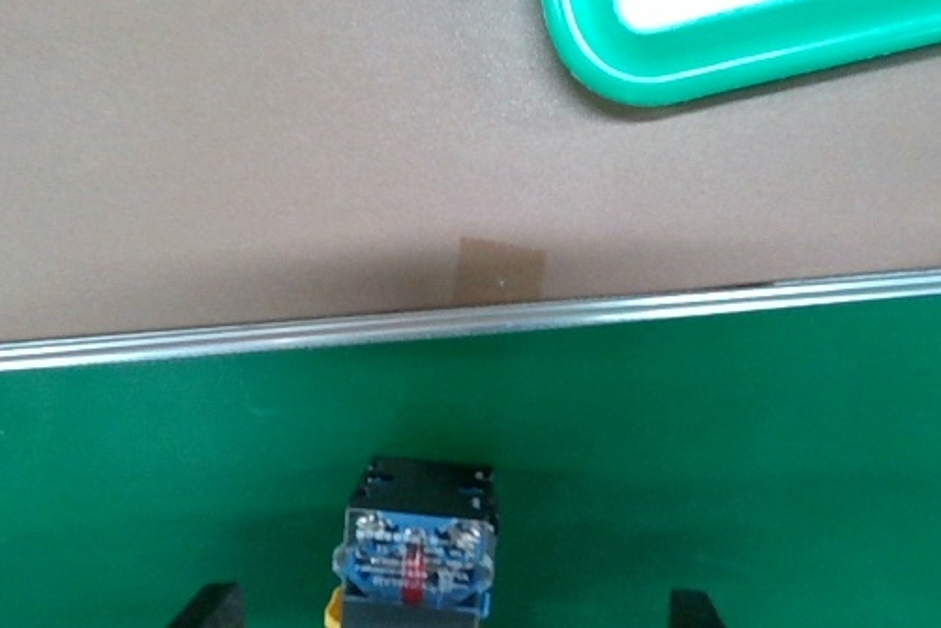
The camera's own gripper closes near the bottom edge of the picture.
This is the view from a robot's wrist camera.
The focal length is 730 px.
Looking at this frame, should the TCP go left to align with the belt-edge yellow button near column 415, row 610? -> Yes.
